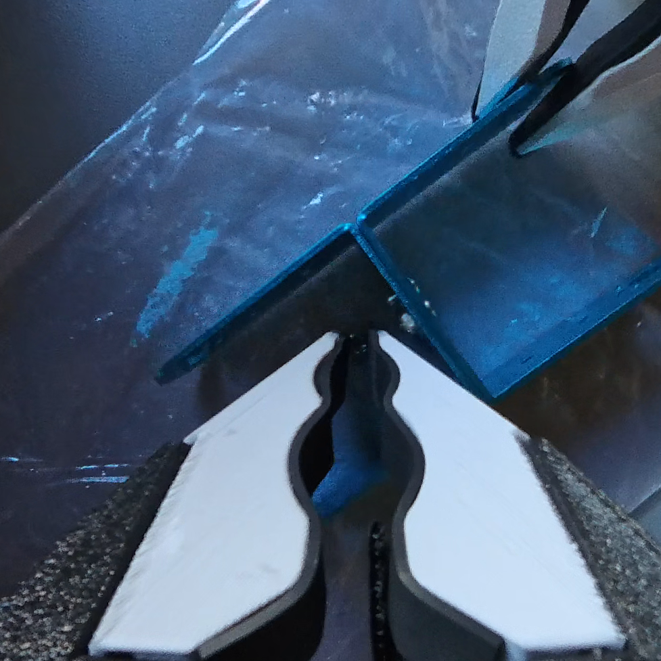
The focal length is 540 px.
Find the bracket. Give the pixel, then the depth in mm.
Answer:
(523, 304), 152 mm

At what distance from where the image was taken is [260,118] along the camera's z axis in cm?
16.1

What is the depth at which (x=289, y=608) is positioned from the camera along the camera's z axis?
65 millimetres

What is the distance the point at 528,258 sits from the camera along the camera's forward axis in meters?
0.15

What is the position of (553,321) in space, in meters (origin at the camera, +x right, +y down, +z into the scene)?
(0.064, -0.002, 0.151)

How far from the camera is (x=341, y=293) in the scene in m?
0.16

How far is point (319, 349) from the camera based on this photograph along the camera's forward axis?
0.12 metres

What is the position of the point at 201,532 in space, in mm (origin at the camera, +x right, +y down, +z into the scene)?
(-18, 29, 77)

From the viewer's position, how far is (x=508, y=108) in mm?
135

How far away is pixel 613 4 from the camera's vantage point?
0.501 feet

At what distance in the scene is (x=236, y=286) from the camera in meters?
0.16
